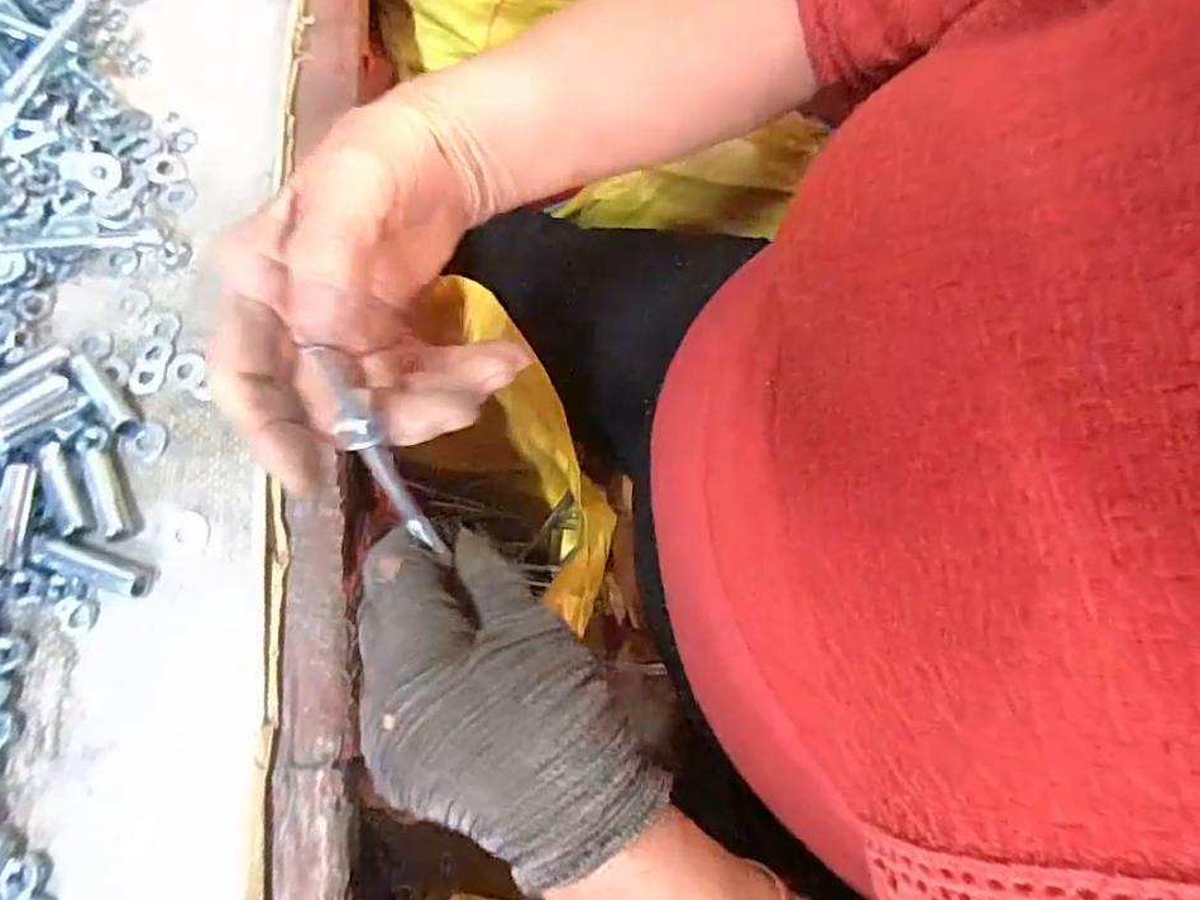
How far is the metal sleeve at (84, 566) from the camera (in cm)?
29.4
